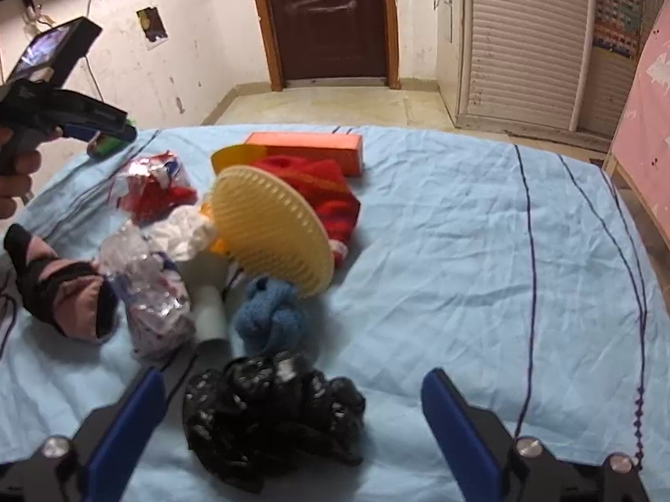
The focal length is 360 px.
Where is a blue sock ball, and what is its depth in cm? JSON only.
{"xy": [272, 319], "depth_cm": 15.4}
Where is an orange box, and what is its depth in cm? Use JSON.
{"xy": [310, 145], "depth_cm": 25.2}
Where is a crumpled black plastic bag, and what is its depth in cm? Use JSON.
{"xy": [275, 416], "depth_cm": 11.8}
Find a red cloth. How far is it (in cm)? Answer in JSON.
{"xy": [334, 198], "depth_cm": 21.2}
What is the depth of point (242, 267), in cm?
20.1
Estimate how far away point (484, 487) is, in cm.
6.4
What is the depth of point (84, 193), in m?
0.311
